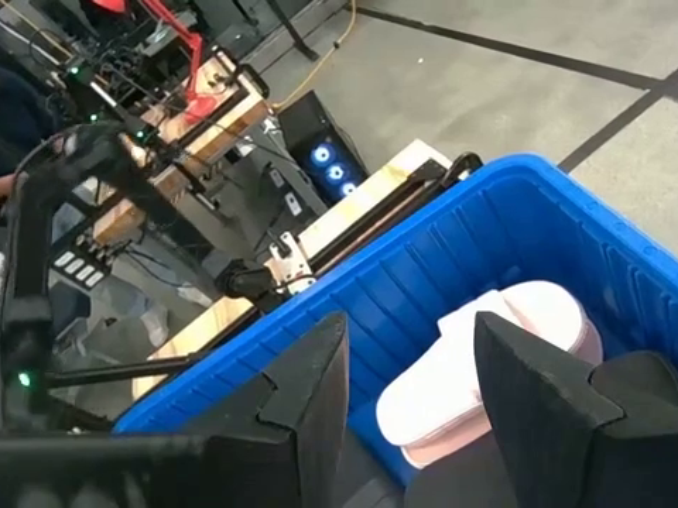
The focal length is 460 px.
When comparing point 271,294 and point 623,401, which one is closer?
point 623,401

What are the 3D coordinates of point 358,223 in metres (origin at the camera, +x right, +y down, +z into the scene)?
(0.036, -0.055, 0.833)

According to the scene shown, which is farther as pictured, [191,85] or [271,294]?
[191,85]

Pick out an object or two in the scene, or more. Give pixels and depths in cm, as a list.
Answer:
- pink slide (439, 388): 48.5 cm

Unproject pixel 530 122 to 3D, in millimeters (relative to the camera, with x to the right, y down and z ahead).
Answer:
(893, -616, 2067)

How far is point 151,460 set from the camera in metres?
0.035

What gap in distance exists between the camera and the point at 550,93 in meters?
2.106

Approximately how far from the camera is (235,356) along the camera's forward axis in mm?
522

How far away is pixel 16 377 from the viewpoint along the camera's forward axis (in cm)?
57.5

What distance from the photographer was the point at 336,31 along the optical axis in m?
4.389

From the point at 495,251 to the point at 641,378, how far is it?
7.83 inches

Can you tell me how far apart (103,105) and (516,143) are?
1.668 metres

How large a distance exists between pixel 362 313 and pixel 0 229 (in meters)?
1.762

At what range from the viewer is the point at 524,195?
1.467 ft

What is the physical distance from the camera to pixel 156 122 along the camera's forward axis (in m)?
2.099

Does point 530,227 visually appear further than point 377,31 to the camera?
No

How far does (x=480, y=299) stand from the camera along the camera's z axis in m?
0.468

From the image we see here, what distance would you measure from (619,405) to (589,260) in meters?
0.388
